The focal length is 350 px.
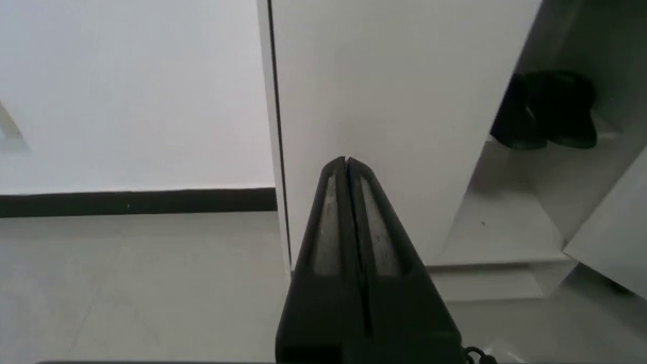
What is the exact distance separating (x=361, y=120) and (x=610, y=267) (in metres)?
0.493

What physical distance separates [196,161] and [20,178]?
0.396 meters

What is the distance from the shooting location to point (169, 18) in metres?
0.561

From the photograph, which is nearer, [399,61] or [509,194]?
[399,61]

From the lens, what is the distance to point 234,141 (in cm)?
72.5

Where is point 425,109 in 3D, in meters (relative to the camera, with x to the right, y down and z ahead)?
(0.108, -0.078, 0.376)

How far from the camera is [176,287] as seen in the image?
2.295 feet

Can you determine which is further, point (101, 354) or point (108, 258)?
point (108, 258)

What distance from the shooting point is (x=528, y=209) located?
2.246ft

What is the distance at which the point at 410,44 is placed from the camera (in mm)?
327

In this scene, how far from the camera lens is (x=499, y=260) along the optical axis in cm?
59.8

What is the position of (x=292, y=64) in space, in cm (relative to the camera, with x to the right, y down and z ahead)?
(-2.9, -10.9, 32.5)

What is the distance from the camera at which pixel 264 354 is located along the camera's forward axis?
60.8 cm

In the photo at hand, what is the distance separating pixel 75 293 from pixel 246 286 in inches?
13.44

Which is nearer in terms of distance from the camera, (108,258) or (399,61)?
(399,61)

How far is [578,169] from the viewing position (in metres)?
0.587

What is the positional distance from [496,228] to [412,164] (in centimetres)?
32.4
